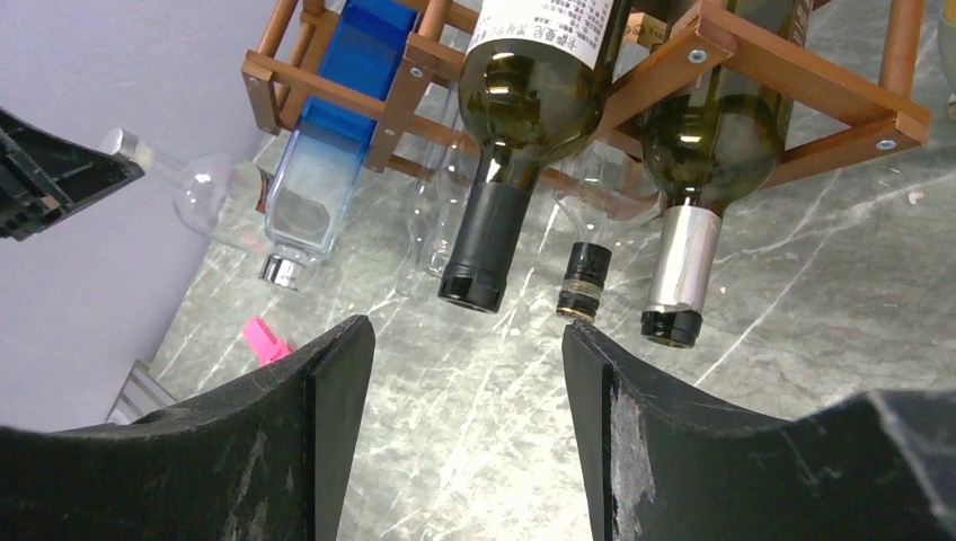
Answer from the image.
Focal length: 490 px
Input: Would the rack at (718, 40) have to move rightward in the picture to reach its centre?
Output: no
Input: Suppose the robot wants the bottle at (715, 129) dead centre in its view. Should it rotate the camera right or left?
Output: right
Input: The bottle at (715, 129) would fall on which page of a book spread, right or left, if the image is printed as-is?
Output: right
